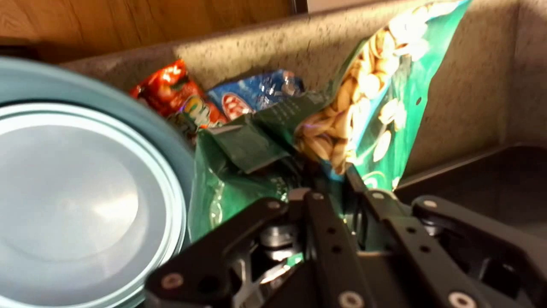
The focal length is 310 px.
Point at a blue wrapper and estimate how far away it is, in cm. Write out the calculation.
Position in the image: (244, 96)
Edges: (216, 105), (299, 78)
Apparent size = sqrt((299 - 216)^2 + (105 - 78)^2) = 87 px
Actual size: about 10.2 cm
Depth = focal length * actual size / apparent size = 310 * 10.2 / 87 = 36.3 cm
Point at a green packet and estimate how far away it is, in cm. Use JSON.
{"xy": [348, 123], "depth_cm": 14.5}
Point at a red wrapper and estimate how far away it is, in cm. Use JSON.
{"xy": [168, 90], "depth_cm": 30.8}
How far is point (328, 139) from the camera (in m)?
0.150
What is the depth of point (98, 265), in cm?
32.1
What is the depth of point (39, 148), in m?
0.274
